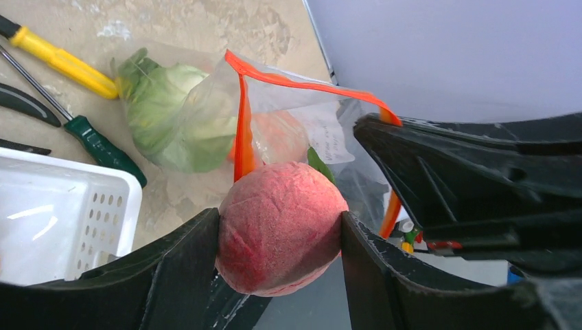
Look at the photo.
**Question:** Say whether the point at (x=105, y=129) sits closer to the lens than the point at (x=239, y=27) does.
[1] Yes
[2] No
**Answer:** 1

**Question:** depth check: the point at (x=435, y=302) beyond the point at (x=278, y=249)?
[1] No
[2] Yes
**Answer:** 1

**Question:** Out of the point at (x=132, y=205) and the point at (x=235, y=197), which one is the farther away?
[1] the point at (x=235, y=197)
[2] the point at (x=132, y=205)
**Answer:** 2

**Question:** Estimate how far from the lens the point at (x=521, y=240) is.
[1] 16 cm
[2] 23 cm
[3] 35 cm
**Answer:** 1

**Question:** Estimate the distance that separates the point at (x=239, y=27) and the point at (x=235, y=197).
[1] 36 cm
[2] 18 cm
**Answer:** 1

